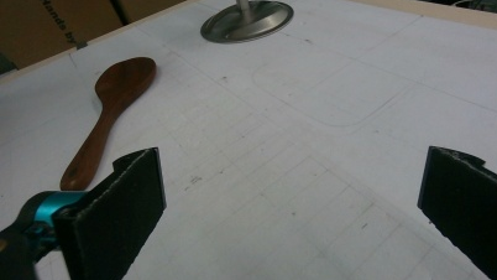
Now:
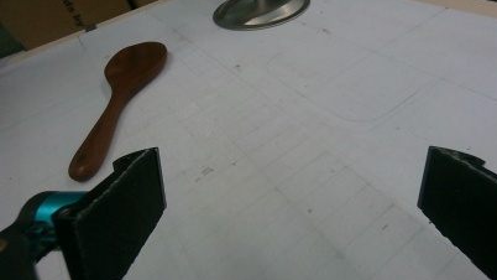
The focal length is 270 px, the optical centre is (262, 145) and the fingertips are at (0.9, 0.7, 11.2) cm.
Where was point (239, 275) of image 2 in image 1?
[226, 278]
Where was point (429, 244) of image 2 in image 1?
[406, 240]
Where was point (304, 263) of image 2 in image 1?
[289, 263]
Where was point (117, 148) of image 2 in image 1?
[108, 161]
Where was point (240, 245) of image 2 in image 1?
[227, 250]
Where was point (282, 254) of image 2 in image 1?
[267, 256]
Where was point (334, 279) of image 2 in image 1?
[317, 277]
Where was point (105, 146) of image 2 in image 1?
[96, 160]
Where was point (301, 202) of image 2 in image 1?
[285, 206]
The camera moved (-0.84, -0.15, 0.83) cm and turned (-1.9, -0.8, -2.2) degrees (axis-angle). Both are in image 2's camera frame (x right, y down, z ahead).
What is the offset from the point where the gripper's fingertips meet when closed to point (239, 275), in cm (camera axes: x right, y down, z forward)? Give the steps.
Same point in image 1: (226, 278)
Lens distortion: small
Without the rotation = (226, 278) rotated by (1.9, 0.8, 2.2) degrees = (226, 265)
Disparity in x = 226 − 239 = -13 px
Pixels from centre = 226 − 262 = -36 px
Depth = (focal length × move right − pixels from centre × move ahead) / disparity = (270 × (-0.84) − (-36) × 0.83) / (-13) = (-226.8 − (-29.88)) / (-13) = -196.92 / (-13) = 15.1 cm
Right of the camera = (x − centre x) × depth / focal length = (239 − 262) × 15.1 / 270 = -1.3 cm
Down from the camera = (y − centre y) × depth / focal length = (275 − 145) × 15.1 / 270 = 7.3 cm
Offset = (right, down, depth) − fingertips = (-1.3, 7.3, 15.1) − (0.9, 0.7, 11.2) = (-2.2, 6.6, 3.9) cm
Is that point where the fingertips would close? no
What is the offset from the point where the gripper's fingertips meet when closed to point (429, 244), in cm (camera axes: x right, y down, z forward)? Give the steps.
Same point in image 1: (406, 240)
Lens distortion: small
Without the rotation = (406, 240) rotated by (1.9, 0.8, 2.2) degrees = (406, 236)
Disparity in x = 406 − 429 = -23 px
Pixels from centre = 406 − 262 = 144 px
Depth = (focal length × move right − pixels from centre × move ahead) / disparity = (270 × (-0.84) − 144 × 0.83) / (-23) = (-226.8 − 119.52) / (-23) = -346.32 / (-23) = 15.1 cm
Right of the camera ≈ 9.5 cm
Down from the camera ≈ 5.6 cm
Offset = (right, down, depth) − fingertips = (9.5, 5.6, 15.1) − (0.9, 0.7, 11.2) = (8.6, 4.9, 3.9) cm
Is that point where the fingertips would close? no
